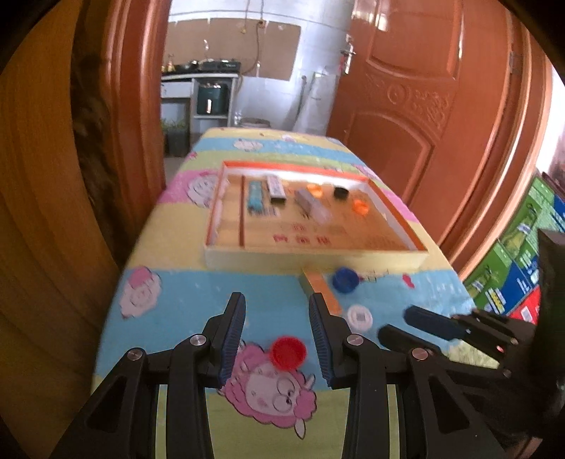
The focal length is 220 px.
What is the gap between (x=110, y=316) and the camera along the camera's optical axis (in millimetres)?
162

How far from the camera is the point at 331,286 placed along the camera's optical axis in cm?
23.9

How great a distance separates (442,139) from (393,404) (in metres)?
0.768

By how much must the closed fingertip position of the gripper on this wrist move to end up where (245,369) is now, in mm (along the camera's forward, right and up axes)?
(28, -27, -72)

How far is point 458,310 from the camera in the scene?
0.232m

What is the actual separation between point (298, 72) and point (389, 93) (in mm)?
1540

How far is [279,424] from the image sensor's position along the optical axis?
127 mm

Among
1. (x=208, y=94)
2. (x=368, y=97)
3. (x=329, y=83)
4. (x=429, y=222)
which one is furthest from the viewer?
(x=208, y=94)

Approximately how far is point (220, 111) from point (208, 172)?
1.571 metres

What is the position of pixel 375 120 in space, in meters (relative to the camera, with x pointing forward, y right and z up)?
(0.784, 0.426, 0.535)

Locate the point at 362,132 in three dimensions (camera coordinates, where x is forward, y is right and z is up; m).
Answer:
(0.878, 0.393, 0.510)

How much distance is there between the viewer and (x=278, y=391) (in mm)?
149

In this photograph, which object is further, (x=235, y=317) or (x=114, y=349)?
(x=114, y=349)

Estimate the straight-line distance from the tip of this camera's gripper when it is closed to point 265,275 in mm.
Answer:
108

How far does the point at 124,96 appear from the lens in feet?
0.544

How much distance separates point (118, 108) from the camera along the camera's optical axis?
0.538ft

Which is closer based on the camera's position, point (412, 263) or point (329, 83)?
point (412, 263)

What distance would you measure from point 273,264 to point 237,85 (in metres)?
1.840

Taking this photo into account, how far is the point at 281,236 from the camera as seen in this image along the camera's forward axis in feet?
0.906

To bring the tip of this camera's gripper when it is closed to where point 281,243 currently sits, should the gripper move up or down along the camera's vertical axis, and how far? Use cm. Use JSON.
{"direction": "up", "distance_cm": 3.3}

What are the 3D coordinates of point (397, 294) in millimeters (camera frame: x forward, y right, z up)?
(244, 151, -67)

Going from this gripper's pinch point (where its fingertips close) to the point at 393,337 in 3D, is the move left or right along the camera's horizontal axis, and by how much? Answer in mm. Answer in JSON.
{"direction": "right", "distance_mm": 86}

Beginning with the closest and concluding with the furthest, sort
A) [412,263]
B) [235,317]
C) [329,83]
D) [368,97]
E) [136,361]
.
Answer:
[136,361]
[235,317]
[412,263]
[368,97]
[329,83]

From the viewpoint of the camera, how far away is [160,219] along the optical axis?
27.9 centimetres

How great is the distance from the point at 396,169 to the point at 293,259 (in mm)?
761

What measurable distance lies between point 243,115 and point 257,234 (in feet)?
6.933

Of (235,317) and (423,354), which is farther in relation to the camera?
(235,317)
